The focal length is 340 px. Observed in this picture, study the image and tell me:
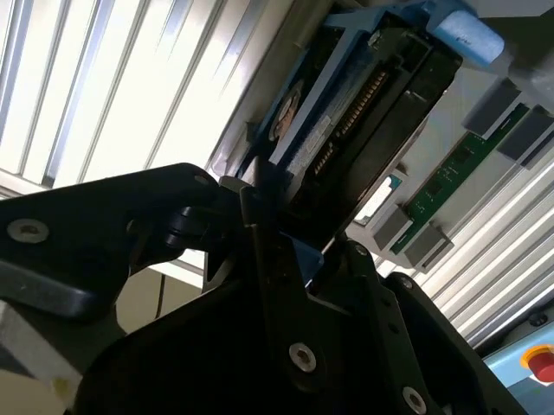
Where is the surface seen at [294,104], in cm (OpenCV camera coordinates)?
(0.9, -5.1, 16.8)

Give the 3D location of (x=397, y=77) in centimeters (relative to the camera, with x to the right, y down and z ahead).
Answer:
(3.7, -3.9, 10.3)

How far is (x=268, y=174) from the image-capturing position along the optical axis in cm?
14.7

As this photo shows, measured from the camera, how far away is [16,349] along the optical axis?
6.1 centimetres

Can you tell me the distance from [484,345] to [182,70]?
0.420 m

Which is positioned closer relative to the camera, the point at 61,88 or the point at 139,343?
the point at 139,343

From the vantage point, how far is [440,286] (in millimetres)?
337

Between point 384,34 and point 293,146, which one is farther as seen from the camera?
point 293,146

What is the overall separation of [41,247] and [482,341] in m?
0.446

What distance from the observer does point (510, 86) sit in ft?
0.752

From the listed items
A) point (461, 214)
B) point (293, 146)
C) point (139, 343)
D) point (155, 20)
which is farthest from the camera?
point (461, 214)

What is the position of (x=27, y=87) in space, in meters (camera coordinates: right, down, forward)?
(-0.166, -0.079, 0.226)

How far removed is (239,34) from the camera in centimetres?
21.7

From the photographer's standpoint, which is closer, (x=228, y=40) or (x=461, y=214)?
(x=228, y=40)

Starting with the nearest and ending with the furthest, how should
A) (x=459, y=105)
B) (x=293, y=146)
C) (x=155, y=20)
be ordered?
(x=293, y=146) → (x=155, y=20) → (x=459, y=105)

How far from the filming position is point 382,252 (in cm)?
27.0

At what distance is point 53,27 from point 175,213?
0.632 feet

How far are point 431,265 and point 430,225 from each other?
34 mm

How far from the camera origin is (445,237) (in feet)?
0.920

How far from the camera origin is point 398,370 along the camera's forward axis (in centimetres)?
7.1

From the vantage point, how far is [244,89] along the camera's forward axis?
233 mm

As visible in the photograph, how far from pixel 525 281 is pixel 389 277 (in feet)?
1.031

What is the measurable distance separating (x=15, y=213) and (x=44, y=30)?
20.1 centimetres
